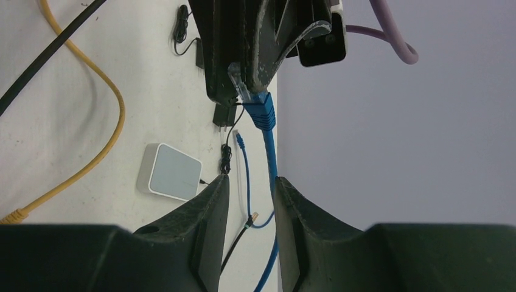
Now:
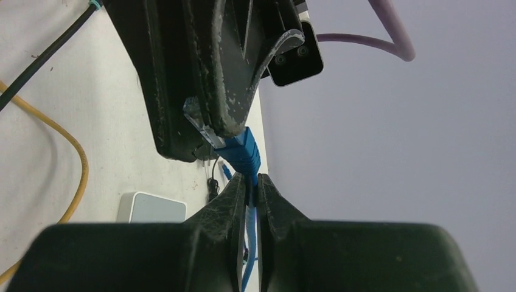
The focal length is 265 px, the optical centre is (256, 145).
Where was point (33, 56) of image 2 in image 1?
[82, 5]
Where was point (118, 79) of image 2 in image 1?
[152, 37]
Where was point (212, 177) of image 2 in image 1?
[226, 144]
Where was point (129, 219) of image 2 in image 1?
[152, 168]
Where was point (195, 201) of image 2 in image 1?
[209, 162]
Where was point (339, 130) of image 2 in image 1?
[351, 116]
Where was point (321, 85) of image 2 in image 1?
[340, 70]
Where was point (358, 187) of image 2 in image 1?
[362, 172]
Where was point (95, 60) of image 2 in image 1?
[134, 16]
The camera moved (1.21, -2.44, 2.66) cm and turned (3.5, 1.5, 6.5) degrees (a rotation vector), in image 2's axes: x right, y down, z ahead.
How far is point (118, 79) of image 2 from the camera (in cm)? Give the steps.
In image 1: (152, 37)
Lens distortion: small
Corrected for the turn = (152, 37) rotated by (-3.5, -1.5, -6.5) degrees = (136, 67)
Disparity in x = 136 - 118 = 18 px
Pixels from centre = 136 - 256 = -120 px
Depth = (focal length * move right - pixels from centre * move ahead) / disparity = (265 * 1.21 - (-120) * 2.66) / 18 = (320.65 - (-319.2)) / 18 = 639.85 / 18 = 35.5 cm
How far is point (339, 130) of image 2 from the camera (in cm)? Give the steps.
In image 1: (351, 116)
Lens distortion: small
Corrected for the turn = (351, 116) rotated by (-3.5, -1.5, -6.5) degrees = (340, 122)
Disparity in y = 122 - 130 = -8 px, too small to triangulate
Depth: about 74.8 cm
